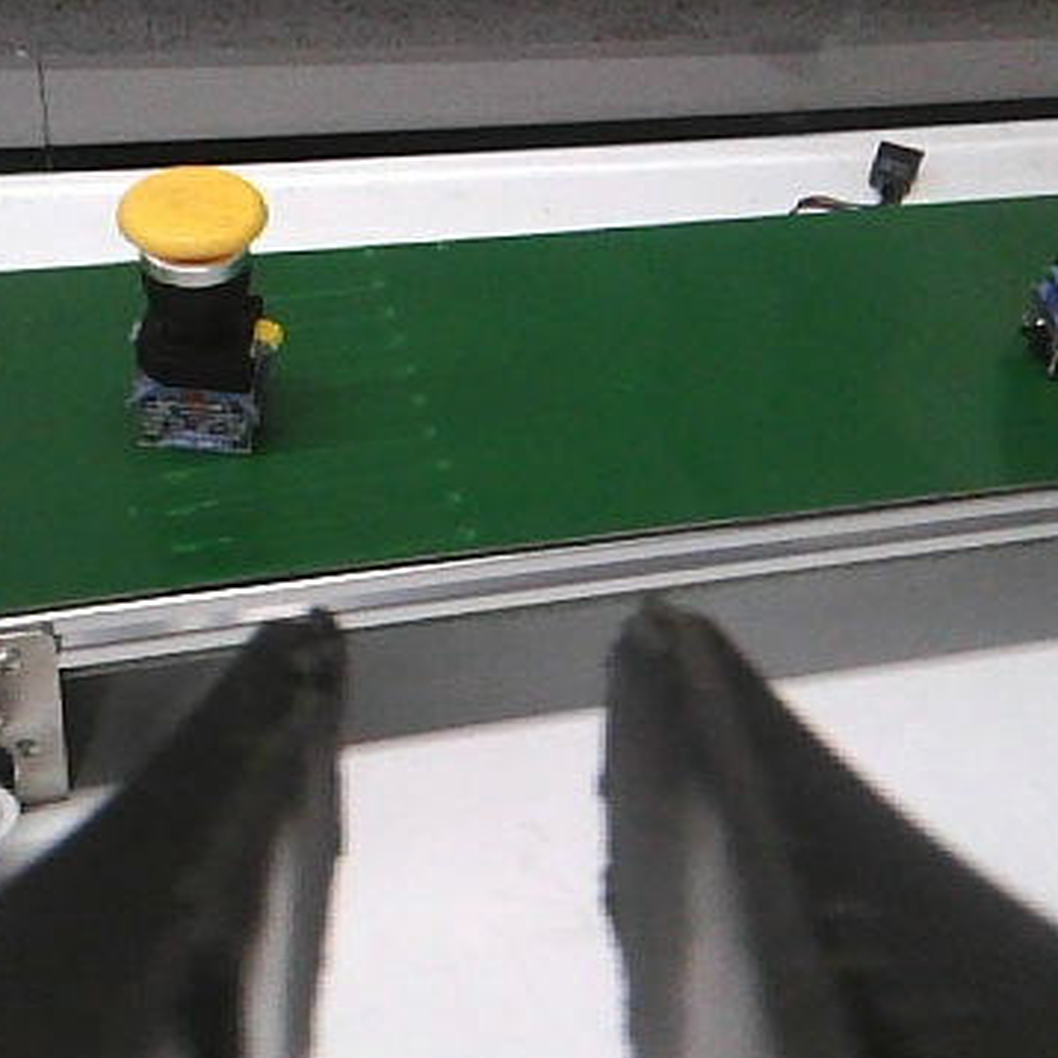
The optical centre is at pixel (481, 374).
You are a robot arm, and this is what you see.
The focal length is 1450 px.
Suppose the camera sits at the origin with axes x forward, y left, z up. Where, in centimetres, is the yellow button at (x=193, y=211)? Answer: (37.6, 7.5, 4.2)
